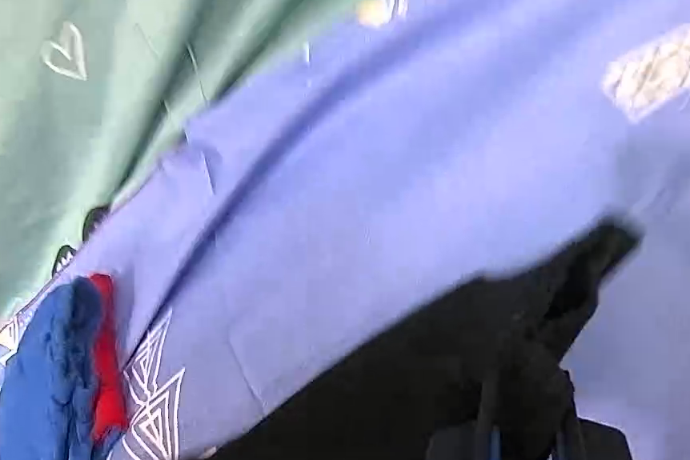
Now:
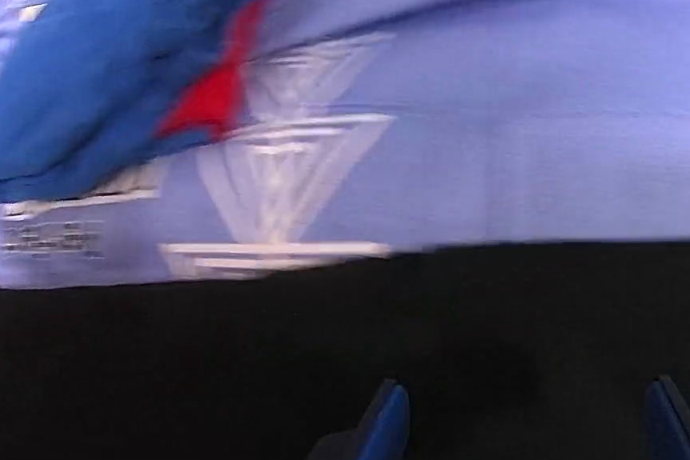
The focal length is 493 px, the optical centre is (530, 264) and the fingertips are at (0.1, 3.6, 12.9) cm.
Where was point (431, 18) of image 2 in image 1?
[184, 282]
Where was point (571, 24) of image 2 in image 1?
[251, 227]
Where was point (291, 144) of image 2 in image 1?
[154, 412]
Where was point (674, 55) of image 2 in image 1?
[317, 197]
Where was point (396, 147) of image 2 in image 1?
[192, 385]
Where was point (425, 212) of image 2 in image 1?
[222, 416]
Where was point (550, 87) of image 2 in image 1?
[251, 287]
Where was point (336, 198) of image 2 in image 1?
[180, 435]
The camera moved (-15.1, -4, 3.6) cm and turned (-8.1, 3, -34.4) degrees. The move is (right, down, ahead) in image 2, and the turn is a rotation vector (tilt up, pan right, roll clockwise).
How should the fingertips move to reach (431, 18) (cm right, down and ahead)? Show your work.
Match in image 1: (184, 282)
Lens distortion: too large to triangulate
Estimated depth ~ 20.8 cm
Right of the camera ~ -4.7 cm
Down from the camera ~ -11.6 cm
From the fingertips = (right, down, depth) - fingertips = (-4.7, -11.6, 20.8) - (0.1, 3.6, 12.9) = (-4.8, -15.2, 7.9) cm
Is that point where the fingertips would close? no
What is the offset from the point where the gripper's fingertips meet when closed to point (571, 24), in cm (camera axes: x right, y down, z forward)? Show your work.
Match in image 1: (251, 227)
Lens distortion: too large to triangulate
Estimated depth ~ 21.0 cm
Right of the camera ~ 1.9 cm
Down from the camera ~ -11.2 cm
From the fingertips = (right, down, depth) - fingertips = (1.9, -11.2, 21.0) - (0.1, 3.6, 12.9) = (1.8, -14.8, 8.1) cm
Is that point where the fingertips would close? no
